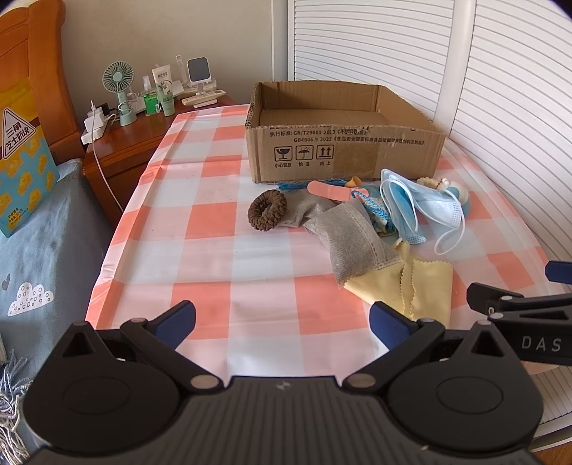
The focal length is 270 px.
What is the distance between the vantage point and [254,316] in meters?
0.210

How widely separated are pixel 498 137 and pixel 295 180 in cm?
42.4

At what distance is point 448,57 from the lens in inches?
14.64

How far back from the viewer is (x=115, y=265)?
238 millimetres

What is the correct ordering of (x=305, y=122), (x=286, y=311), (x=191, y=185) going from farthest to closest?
1. (x=305, y=122)
2. (x=191, y=185)
3. (x=286, y=311)

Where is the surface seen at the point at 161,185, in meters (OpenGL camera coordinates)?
(-0.167, 0.074, -0.332)

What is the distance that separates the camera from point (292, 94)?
45.9cm

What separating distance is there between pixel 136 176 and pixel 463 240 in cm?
71.2

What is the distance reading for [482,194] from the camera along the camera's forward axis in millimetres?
311

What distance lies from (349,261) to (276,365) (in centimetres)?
10.5

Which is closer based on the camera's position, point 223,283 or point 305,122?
point 223,283

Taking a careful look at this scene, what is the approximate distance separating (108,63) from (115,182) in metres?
0.507

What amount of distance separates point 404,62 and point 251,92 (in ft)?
2.281

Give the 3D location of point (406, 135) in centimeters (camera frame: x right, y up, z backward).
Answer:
(14.8, 12.5, -27.9)

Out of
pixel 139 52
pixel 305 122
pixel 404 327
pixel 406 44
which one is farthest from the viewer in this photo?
pixel 139 52

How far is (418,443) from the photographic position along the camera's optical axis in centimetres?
3.7

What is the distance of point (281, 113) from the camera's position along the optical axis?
464 millimetres

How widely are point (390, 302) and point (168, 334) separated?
165 mm

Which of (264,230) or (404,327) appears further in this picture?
(264,230)

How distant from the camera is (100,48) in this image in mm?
573

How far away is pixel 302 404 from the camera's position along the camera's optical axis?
2.05 inches

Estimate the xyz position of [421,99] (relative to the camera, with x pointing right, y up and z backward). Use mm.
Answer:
(340, 345, -528)

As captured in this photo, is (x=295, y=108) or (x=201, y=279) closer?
(x=201, y=279)
